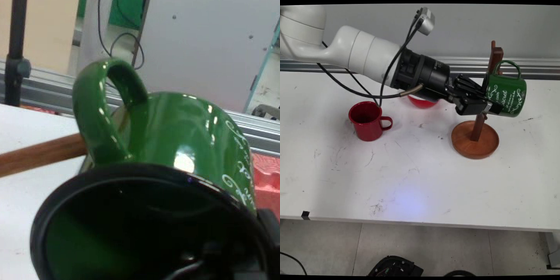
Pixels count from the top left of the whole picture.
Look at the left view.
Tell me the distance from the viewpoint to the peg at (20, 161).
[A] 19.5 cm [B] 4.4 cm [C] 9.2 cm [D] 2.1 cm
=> A
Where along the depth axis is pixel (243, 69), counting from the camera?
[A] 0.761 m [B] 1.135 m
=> B
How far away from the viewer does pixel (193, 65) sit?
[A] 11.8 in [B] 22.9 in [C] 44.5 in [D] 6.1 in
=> C
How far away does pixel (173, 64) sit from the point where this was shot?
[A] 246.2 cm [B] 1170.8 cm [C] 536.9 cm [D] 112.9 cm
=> D
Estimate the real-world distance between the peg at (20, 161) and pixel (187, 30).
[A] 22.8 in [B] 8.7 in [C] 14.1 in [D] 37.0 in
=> D
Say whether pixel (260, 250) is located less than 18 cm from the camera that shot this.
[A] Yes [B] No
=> A
